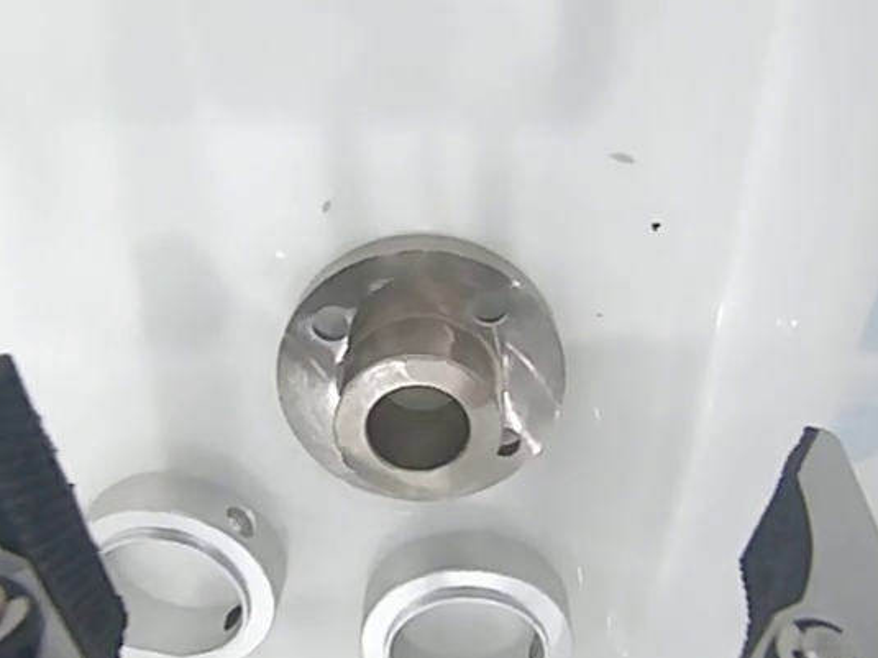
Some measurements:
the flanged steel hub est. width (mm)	52
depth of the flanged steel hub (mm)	139
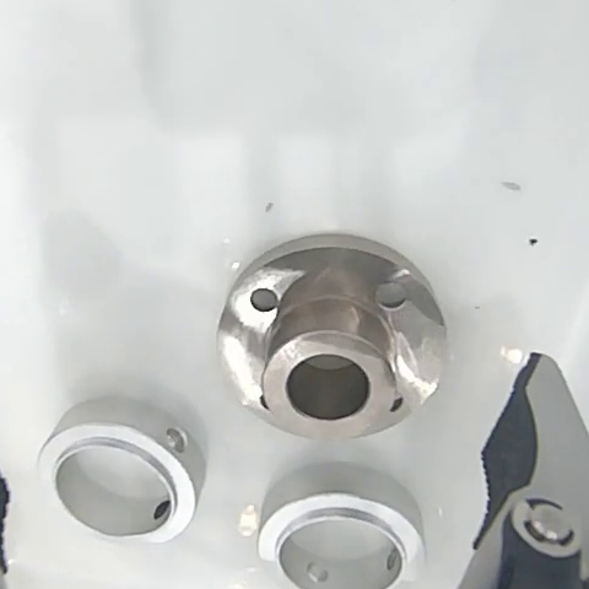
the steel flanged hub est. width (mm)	53
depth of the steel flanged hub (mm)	133
